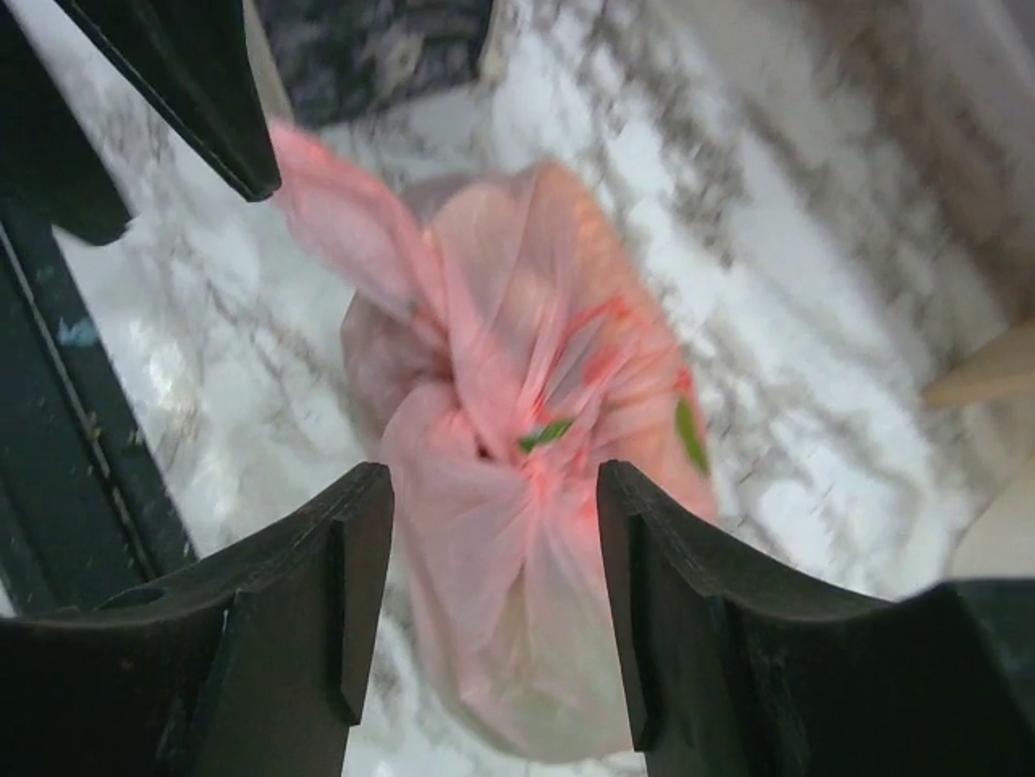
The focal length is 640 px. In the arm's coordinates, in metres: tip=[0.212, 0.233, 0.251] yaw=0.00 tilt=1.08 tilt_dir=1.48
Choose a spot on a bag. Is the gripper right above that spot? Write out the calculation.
Bag: at (515, 360)
Where the gripper would land: (460, 496)
Gap right in the picture ≈ 0.024 m
Gap up in the picture ≈ 0.061 m
Picture right, in the arm's axes = (cos(yaw), sin(yaw)) = (cos(0.00), sin(0.00)) = (1.000, 0.000)
Picture up, in the arm's axes = (-sin(yaw), cos(yaw)) = (0.000, 1.000)
Move = gap right × picture right + gap up × picture up = 0.024 × (1.000, 0.000) + 0.061 × (0.000, 1.000) = (0.024, 0.061) m
Goal = tip + move = (0.212, 0.233) + (0.024, 0.061) = (0.236, 0.294) m
Distance to move = √(0.024² + 0.061²) = 0.066 m
Lined up (within 0.02 m)? 0.066 ≥ 0.02, so no
